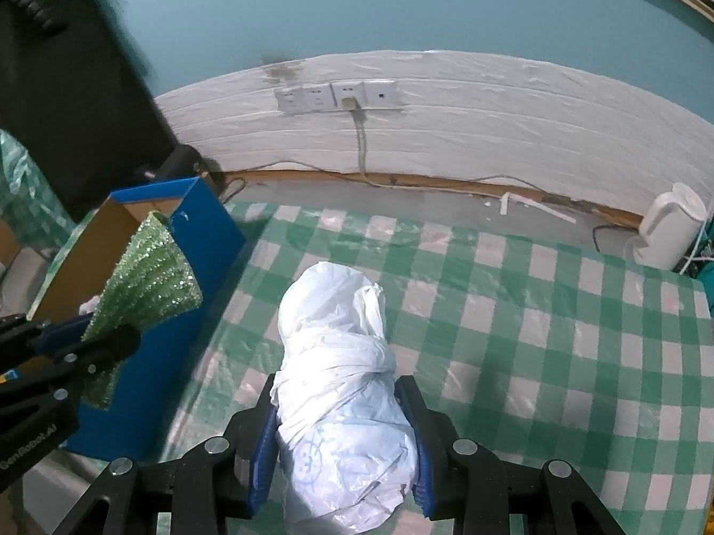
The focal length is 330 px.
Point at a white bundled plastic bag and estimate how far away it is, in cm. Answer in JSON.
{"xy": [346, 441], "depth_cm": 7.9}
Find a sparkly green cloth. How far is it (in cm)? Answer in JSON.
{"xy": [154, 285], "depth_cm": 15.2}
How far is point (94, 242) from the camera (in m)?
0.381
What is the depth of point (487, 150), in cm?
71.6
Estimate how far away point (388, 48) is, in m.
0.567
